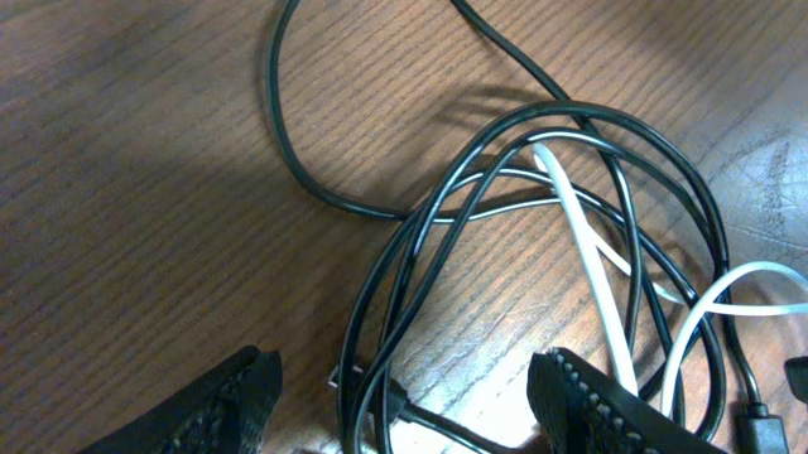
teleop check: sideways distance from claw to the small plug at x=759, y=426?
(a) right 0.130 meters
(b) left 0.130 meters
(a) right 0.130 meters

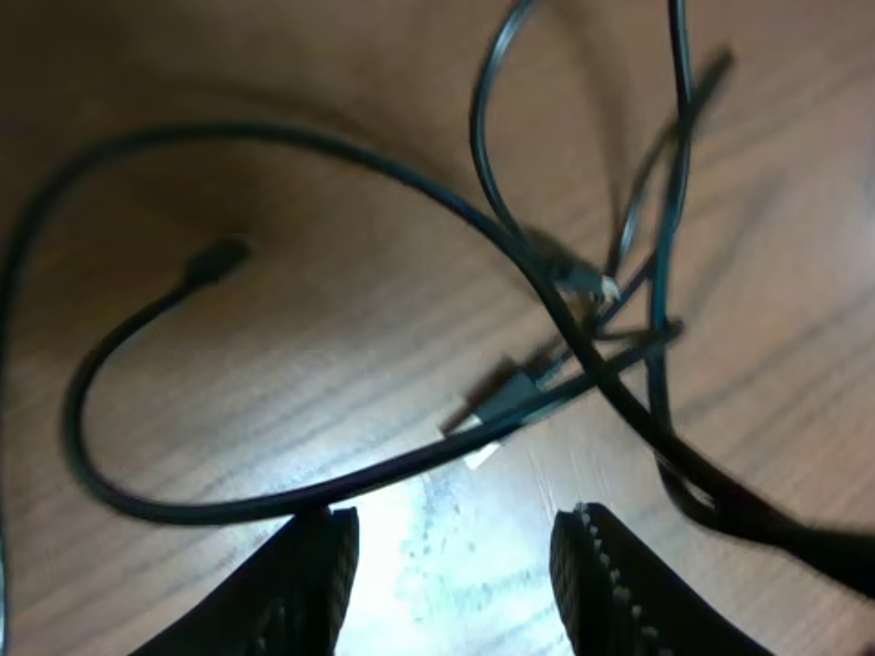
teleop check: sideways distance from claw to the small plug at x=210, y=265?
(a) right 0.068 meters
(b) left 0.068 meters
(b) left 0.068 meters

